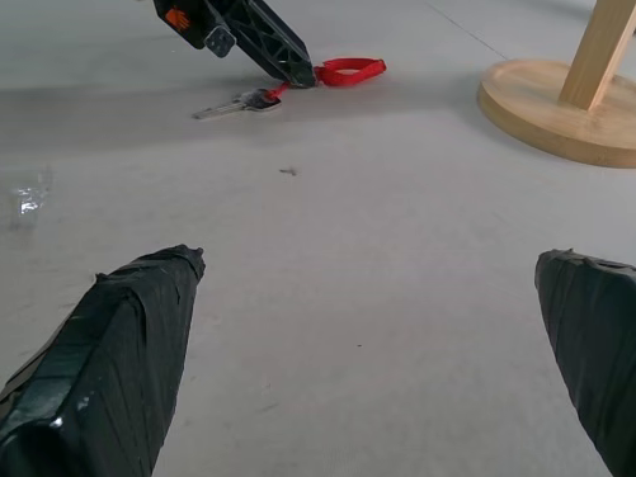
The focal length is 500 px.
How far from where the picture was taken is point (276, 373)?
163 mm

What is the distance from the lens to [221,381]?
0.520ft

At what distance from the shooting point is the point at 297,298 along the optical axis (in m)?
0.188

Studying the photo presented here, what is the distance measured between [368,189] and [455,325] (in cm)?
8.6

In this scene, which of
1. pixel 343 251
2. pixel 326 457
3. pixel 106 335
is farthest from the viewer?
pixel 343 251

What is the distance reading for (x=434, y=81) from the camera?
348mm

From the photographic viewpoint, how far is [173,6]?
0.274 meters

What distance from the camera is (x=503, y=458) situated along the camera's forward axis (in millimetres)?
146

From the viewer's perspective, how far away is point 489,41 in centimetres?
42.1

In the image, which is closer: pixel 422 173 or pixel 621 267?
pixel 621 267

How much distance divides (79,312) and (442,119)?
0.275 meters

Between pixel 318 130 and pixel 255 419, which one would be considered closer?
pixel 255 419

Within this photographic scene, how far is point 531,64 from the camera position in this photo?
355 mm

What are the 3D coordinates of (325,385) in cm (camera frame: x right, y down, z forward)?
(0.2, 4.7, 16.1)

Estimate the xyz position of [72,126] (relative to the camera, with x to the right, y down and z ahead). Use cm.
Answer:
(-13.3, -6.1, 26.7)

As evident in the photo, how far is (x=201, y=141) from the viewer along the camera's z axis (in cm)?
26.6

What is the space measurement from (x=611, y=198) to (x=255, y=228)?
181mm

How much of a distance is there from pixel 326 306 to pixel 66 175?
0.142 meters

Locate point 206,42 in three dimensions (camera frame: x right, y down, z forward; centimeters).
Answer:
(-6.4, -11.2, 28.2)

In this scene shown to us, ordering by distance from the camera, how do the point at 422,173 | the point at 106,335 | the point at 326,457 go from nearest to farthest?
the point at 106,335 → the point at 326,457 → the point at 422,173

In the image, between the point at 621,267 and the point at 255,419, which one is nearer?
the point at 621,267

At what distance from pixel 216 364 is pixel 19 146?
171mm

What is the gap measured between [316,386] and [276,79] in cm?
22.5
